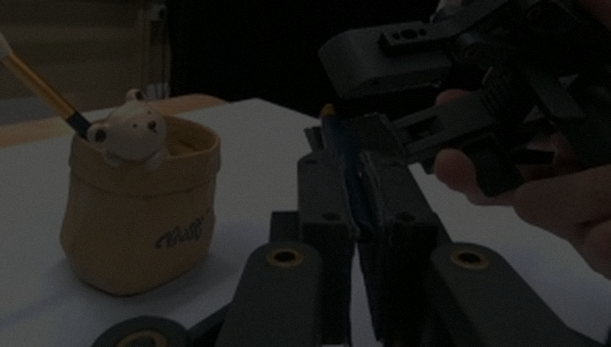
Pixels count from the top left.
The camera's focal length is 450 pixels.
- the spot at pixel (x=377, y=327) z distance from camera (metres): 0.088
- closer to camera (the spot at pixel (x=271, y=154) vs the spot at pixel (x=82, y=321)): spot at pixel (x=82, y=321)
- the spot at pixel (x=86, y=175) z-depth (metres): 0.216
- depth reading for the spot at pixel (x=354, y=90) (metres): 0.164
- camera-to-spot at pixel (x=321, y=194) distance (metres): 0.091
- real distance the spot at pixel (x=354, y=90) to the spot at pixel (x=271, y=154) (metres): 0.297
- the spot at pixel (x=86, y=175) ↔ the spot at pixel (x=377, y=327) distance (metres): 0.178
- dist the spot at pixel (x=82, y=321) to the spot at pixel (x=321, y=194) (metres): 0.180
